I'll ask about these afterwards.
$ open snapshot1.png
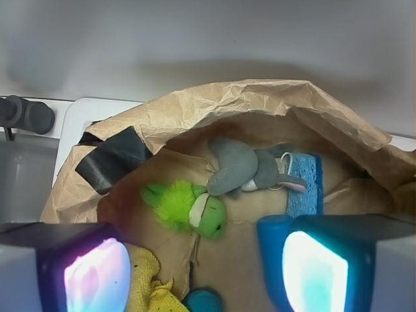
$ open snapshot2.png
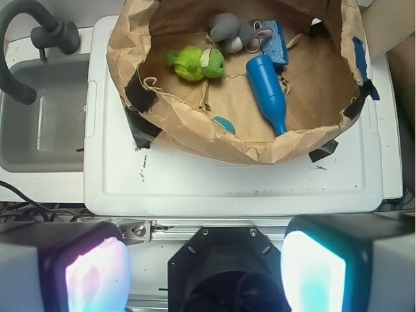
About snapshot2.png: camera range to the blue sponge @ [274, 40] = 26 cm.
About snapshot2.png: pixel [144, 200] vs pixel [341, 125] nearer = Pixel [341, 125].
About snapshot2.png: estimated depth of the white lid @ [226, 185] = 27 cm.
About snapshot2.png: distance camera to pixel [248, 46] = 29 cm.
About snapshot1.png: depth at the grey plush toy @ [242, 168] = 17 cm.
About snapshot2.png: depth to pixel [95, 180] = 28 cm.
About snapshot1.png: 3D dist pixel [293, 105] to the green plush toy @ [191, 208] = 11 cm.
